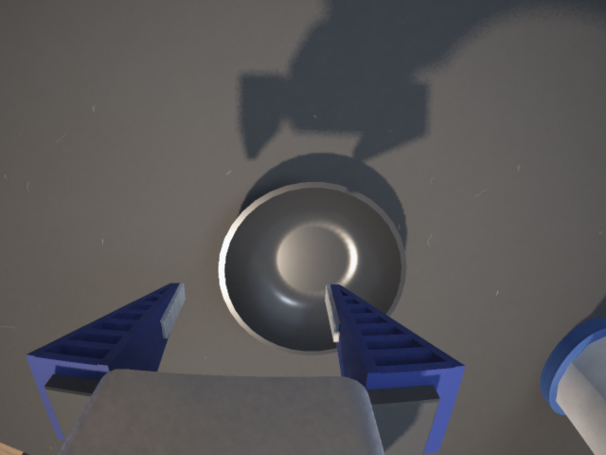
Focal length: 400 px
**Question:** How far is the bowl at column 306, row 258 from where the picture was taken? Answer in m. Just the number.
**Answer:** 0.246

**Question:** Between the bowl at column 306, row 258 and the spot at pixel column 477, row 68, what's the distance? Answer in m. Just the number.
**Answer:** 0.158

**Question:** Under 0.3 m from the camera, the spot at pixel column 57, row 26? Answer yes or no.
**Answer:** Yes

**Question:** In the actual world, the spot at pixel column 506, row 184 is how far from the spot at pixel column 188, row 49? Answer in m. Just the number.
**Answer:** 0.212

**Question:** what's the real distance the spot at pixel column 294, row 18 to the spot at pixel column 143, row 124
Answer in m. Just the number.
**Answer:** 0.109

